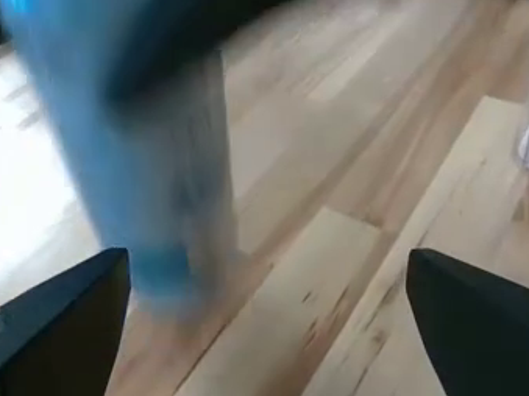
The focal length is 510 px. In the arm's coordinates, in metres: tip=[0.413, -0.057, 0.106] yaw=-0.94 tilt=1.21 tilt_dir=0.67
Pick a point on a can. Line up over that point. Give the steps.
Can: at (138, 134)
Spot straight below the gripper: below the image
Offset right in the image ≈ -0.033 m
Offset up in the image ≈ 0.038 m
Image right, in the arm's axes = (cos(yaw), sin(yaw)) = (cos(-0.94), sin(-0.94)) = (0.590, -0.808)
Image up, in the arm's axes = (-sin(yaw), cos(yaw)) = (0.808, 0.590)
Move = offset right × image right + offset up × image up = -0.033 × (0.590, -0.808) + 0.038 × (0.808, 0.590) = (0.011, 0.049) m
Target = tip + move = (0.413, -0.057) + (0.011, 0.049) = (0.424, -0.008) m
Length of the move = √(0.011² + 0.049²) = 0.050 m
Already lined up (within 0.02 m)? 0.050 ≥ 0.02, so no
